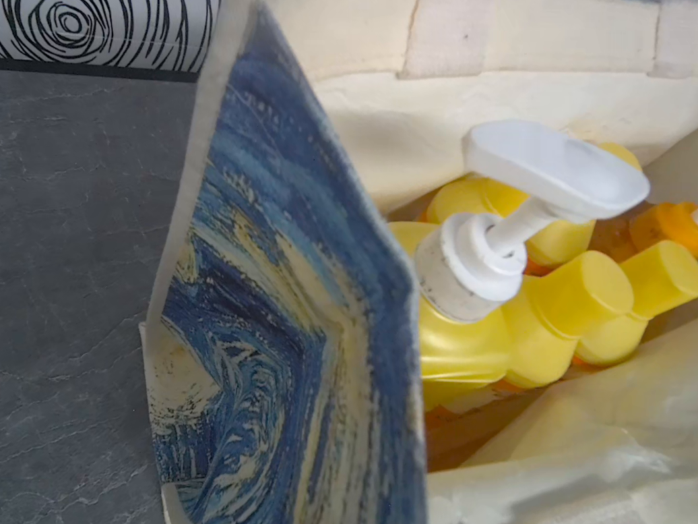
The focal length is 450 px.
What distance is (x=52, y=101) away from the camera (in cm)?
39.2

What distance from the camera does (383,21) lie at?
0.591 feet

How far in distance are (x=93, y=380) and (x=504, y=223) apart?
0.291 m

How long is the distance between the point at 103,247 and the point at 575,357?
0.339 meters

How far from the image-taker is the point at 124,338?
326 mm

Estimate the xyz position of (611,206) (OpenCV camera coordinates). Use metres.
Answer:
(0.070, -0.014, 0.138)

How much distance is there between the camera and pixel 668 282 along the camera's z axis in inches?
8.93

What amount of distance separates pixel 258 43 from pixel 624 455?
0.192 metres

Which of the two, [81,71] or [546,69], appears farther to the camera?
[81,71]

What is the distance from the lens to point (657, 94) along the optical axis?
0.917ft

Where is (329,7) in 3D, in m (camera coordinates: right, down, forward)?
(-0.009, -0.083, 0.166)

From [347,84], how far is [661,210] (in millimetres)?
209

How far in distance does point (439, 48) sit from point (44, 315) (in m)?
0.309

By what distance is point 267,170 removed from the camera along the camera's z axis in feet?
0.358

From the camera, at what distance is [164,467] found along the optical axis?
0.942 ft

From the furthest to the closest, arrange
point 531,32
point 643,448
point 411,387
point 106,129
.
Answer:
point 106,129 > point 531,32 > point 643,448 > point 411,387

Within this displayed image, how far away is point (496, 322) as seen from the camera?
0.195 m

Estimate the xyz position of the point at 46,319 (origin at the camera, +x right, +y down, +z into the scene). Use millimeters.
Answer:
(-228, 41, 306)

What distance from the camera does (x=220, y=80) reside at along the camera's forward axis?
114mm

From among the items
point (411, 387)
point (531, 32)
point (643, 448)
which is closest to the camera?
point (411, 387)

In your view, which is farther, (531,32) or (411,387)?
(531,32)

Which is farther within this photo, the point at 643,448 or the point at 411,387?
the point at 643,448

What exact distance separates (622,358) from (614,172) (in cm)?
14.6
